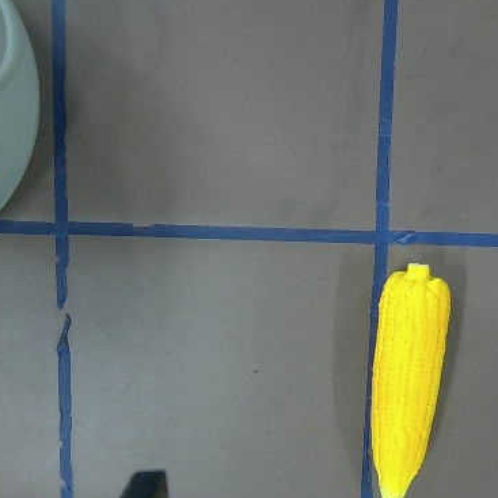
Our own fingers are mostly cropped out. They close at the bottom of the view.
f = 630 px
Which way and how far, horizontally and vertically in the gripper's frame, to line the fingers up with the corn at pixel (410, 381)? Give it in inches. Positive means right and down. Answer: [+2.2, +2.4]
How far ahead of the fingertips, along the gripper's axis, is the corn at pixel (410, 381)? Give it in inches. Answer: 11.0
